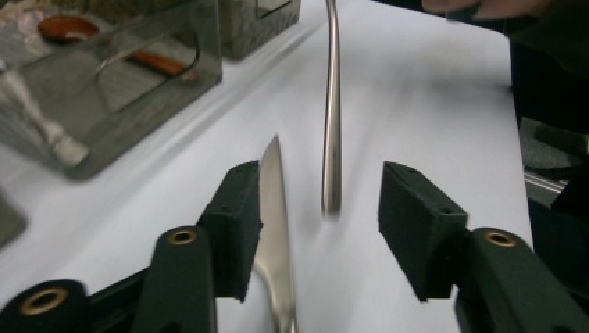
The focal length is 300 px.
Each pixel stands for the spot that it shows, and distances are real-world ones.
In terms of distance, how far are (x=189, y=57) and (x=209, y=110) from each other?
0.08m

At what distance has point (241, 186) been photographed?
3.33 inches

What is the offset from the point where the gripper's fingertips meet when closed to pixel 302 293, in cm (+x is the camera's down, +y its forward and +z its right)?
(5.7, 3.9, -0.6)

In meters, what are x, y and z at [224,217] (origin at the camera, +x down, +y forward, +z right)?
(0.012, 0.071, -0.016)

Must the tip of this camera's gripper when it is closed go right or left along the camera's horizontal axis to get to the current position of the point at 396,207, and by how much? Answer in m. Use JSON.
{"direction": "right", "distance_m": 0.020}

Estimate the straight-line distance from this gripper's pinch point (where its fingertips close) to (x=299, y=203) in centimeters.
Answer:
7.9

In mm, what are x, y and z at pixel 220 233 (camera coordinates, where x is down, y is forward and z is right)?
(16, 72, -18)

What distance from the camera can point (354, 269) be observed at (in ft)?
0.54

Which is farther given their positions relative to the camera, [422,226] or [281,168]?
[281,168]

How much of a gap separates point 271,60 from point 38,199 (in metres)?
0.22

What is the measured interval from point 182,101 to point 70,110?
0.283 ft

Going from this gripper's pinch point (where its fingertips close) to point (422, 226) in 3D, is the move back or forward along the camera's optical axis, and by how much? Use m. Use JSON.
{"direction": "back", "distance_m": 0.039}

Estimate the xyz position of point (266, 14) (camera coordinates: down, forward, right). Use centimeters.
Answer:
(-15.5, 30.5, -2.9)

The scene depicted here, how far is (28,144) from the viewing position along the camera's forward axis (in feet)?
0.56

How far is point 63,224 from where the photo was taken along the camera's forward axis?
0.16 meters

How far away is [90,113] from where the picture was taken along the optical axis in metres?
0.17

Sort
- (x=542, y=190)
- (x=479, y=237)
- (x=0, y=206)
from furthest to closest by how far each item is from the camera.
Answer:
(x=542, y=190) > (x=0, y=206) > (x=479, y=237)

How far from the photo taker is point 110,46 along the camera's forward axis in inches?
6.30

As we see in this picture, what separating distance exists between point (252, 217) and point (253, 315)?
81mm

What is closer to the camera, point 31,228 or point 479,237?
point 479,237

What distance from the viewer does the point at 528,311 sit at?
0.05 metres

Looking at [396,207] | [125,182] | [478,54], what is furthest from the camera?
[478,54]

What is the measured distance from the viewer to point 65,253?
0.500 feet

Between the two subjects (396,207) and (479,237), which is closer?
(479,237)

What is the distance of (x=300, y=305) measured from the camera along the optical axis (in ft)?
0.48

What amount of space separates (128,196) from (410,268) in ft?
0.54

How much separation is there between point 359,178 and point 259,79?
13.8cm
